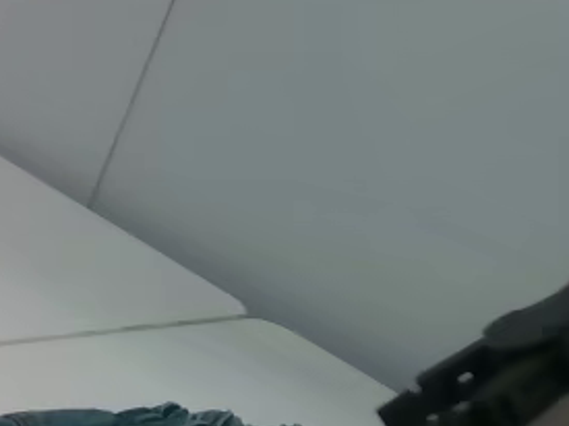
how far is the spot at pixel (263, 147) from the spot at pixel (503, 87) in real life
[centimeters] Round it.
18 centimeters
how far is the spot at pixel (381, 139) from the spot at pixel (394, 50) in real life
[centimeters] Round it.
6 centimeters
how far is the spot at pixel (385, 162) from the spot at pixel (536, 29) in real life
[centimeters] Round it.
13 centimeters
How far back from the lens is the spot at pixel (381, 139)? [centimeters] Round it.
88 centimeters
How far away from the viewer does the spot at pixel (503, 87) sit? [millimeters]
846 millimeters
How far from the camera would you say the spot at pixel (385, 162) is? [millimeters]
878 millimeters
